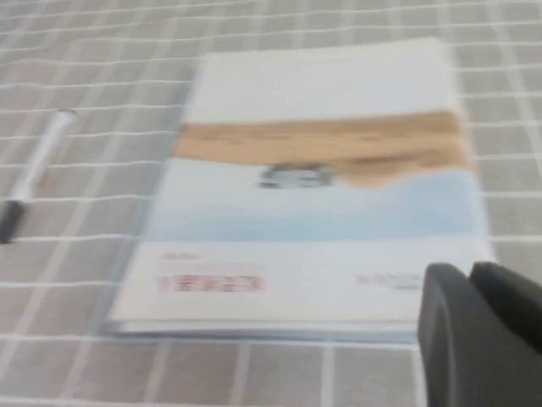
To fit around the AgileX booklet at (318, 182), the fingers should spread 0.22 m.
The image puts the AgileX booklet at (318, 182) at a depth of 0.36 m.
